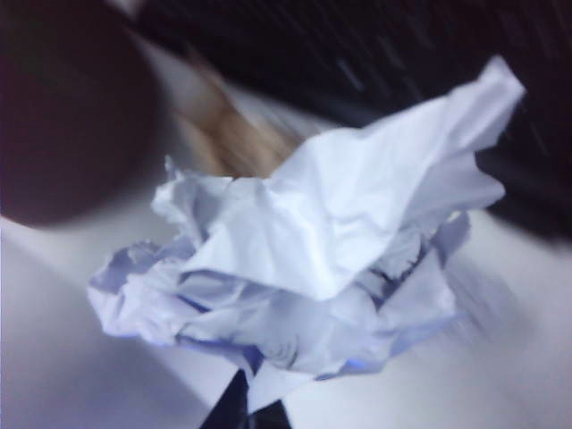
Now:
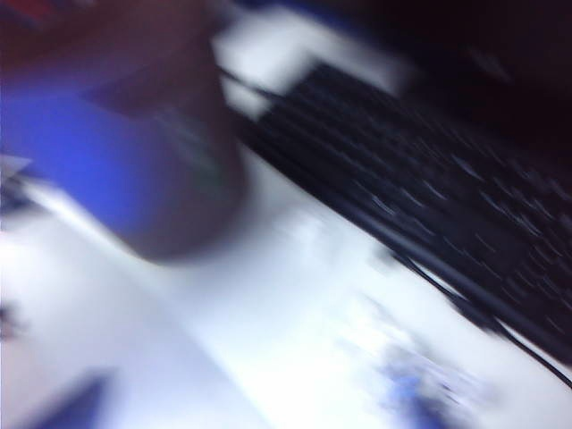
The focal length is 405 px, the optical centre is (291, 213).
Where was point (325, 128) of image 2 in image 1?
out of view
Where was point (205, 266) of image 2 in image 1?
[96, 215]
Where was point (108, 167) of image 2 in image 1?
out of view
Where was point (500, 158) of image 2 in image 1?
out of view
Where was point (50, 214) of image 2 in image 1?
out of view
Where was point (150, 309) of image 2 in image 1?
[43, 290]
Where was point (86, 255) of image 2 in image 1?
out of view
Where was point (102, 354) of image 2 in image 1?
out of view
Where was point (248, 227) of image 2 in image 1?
[152, 149]
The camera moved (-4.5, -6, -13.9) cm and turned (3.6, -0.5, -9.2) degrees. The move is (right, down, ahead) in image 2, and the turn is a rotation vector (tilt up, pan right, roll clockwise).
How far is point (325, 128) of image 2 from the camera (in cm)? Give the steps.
Match in image 1: out of view, so can't triangulate
Estimated depth ≈ 48.8 cm
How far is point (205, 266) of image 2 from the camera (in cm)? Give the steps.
Match in image 1: (96, 215)
Lens distortion: small
Corrected for the turn = (96, 215) rotated by (-3.6, 0.5, 9.2) degrees = (100, 209)
Disparity in x = 100 - 205 = -105 px
Pixels from centre = 100 - 291 = -191 px
Depth = (focal length * move right - pixels from centre * move ahead) / disparity = (405 * (-4.5) - (-191) * (-13.9)) / (-105) = (-1822.5 - 2654.9) / (-105) = -4477.4 / (-105) = 42.6 cm
